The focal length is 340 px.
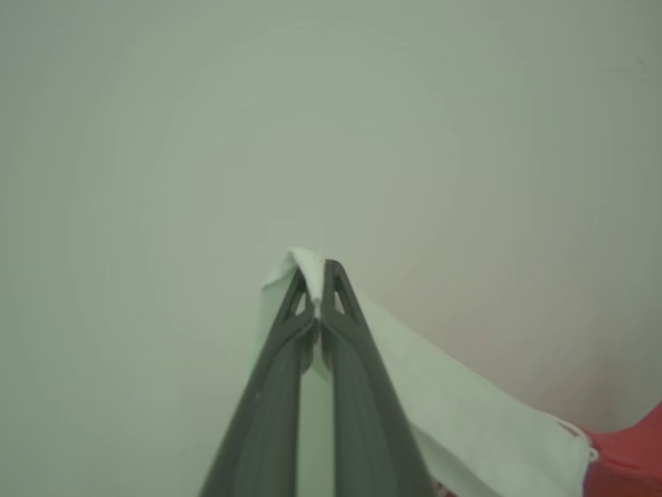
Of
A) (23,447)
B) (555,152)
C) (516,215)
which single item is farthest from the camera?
(555,152)

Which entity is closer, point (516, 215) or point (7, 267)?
point (7, 267)

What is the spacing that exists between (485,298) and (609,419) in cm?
22.2

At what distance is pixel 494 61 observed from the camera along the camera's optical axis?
375 mm

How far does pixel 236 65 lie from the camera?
289mm

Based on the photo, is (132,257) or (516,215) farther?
(516,215)

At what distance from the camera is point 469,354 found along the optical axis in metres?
0.29

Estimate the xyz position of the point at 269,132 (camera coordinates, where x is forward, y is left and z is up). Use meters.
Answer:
(0.262, 0.048, 0.091)

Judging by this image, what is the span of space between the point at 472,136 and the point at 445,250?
113 millimetres

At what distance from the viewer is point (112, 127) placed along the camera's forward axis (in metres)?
0.26

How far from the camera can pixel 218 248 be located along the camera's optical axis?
21.9 cm

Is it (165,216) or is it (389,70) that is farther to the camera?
(389,70)

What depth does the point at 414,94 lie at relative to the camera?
1.028 ft

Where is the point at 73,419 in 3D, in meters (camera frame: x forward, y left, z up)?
(0.186, 0.157, -0.104)

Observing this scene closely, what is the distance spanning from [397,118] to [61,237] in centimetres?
26.6

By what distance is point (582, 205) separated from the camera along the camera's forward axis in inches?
14.06

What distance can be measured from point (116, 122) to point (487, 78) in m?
0.35

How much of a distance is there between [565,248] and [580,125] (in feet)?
0.52

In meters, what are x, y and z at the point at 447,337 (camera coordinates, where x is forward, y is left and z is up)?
(0.279, -0.096, -0.074)

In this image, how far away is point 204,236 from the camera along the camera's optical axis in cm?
21.6

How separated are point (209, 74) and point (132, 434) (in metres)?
0.28

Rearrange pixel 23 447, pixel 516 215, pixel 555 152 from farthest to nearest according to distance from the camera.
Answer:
pixel 555 152
pixel 516 215
pixel 23 447

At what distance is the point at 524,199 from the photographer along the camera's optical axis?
0.32 m
